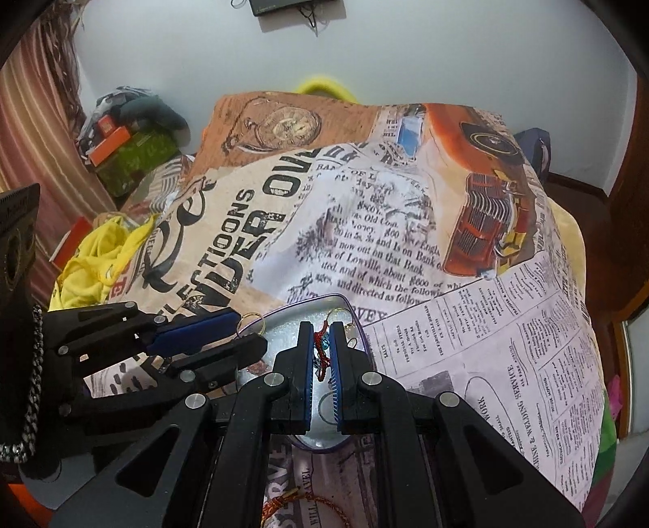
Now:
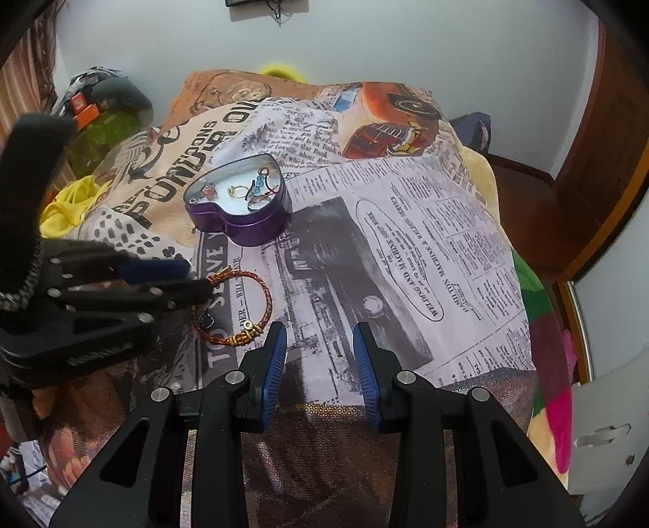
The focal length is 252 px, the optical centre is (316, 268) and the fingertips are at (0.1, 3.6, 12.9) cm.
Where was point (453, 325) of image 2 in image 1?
out of view
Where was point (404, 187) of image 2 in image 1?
[523, 342]
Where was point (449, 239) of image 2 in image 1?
[556, 422]
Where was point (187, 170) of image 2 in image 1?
[218, 292]
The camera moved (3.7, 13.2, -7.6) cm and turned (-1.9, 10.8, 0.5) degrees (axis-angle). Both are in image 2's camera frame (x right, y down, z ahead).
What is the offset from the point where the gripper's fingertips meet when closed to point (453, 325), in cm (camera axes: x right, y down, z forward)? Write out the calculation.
Same point in image 1: out of view, so can't triangulate
Depth: about 14.6 cm
Right of the camera: about 9.1 cm
Down from the camera: about 3.8 cm
From the fingertips = (right, down, depth) - fingertips = (9.1, 3.8, 14.6) - (0.1, 3.6, 12.9) = (9.0, 0.2, 1.7) cm
Between the fingers? no
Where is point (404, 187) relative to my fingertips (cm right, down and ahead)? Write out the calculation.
Same point in image 1: (523, 342)
Lens distortion: too large to triangulate
Depth: about 24.0 cm
Right of the camera: about 9.1 cm
Down from the camera: about -8.4 cm
From the fingertips = (right, down, depth) - fingertips = (9.1, -8.4, 24.0) - (0.1, 3.6, 12.9) = (9.0, -12.0, 11.1) cm
Between the fingers? no
